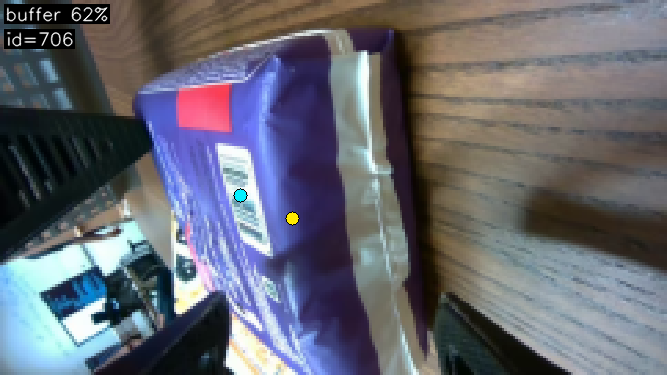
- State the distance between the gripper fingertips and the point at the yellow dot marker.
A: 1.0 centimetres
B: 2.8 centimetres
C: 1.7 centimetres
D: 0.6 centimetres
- B: 2.8 centimetres
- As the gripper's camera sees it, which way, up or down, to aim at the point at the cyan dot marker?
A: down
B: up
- B: up
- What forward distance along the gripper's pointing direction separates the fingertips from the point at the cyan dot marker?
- 1.9 centimetres
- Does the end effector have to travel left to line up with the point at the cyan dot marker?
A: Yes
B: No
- A: Yes
